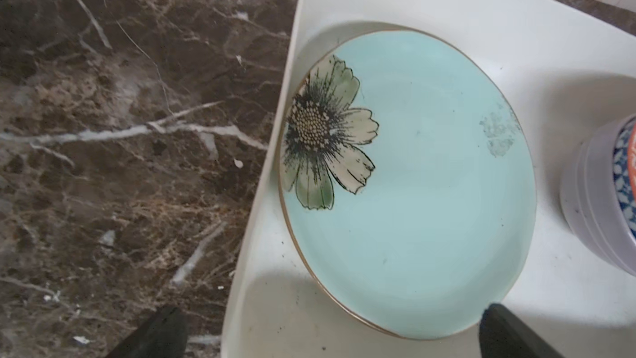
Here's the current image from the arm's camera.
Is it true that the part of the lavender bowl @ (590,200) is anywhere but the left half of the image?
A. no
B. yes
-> B
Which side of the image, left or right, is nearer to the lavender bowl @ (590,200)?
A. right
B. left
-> A
